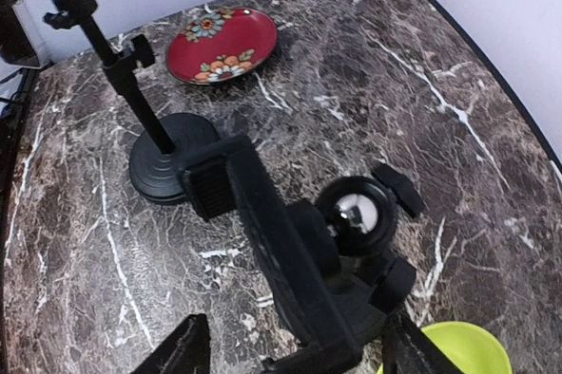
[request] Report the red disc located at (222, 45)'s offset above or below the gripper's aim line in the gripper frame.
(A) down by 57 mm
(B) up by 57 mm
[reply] B
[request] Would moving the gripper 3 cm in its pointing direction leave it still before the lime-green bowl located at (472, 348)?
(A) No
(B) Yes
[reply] B
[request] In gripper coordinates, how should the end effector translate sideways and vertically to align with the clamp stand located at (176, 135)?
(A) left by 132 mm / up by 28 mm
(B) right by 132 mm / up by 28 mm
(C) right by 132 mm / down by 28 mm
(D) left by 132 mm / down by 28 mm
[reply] D
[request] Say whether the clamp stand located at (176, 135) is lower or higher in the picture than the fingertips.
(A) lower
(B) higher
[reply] B
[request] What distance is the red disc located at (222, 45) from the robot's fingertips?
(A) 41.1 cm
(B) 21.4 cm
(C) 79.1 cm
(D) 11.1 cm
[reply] A
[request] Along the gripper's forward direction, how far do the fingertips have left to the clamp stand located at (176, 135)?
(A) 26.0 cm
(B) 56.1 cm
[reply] A
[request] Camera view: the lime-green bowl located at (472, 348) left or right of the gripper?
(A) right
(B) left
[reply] A
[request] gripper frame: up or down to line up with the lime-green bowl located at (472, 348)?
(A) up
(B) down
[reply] B
